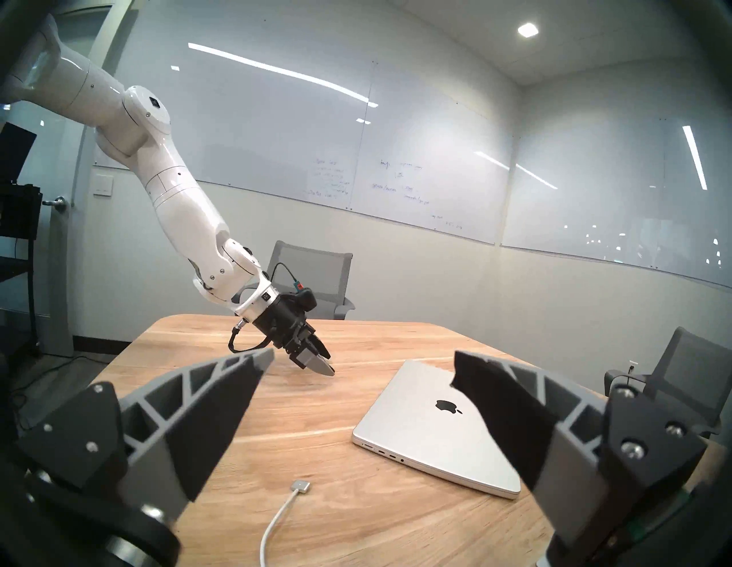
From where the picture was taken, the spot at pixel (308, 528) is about 222 mm away.
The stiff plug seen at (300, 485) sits 267 mm from the camera.
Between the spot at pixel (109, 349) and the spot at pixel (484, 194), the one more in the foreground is the spot at pixel (109, 349).
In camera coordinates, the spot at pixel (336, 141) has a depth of 2064 mm.
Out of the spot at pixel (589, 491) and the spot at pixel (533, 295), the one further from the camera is the spot at pixel (533, 295).
